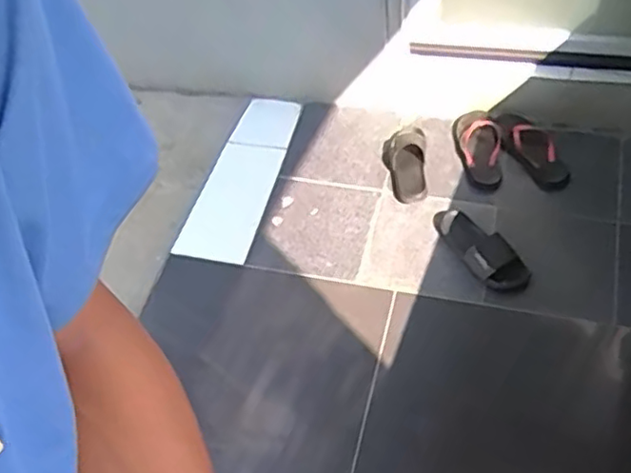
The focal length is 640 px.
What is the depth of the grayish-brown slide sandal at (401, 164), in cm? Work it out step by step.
Opposite edges: (404, 126), (405, 204)
Physical span ≈ 20.9 cm
Span in the image = √((405 − 404)² + (204 − 126)²) = 78 px
Depth = focal length × physical span ÷ span in the image = 640 × 20.9 ÷ 78 = 171.5 cm
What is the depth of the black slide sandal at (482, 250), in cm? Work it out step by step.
Opposite edges: (448, 208), (520, 290)
Physical span ≈ 26.5 cm
Span in the image = √((520 − 448)² + (290 − 208)²) = 109 px
Depth = focal length × physical span ÷ span in the image = 640 × 26.5 ÷ 109 = 155.6 cm
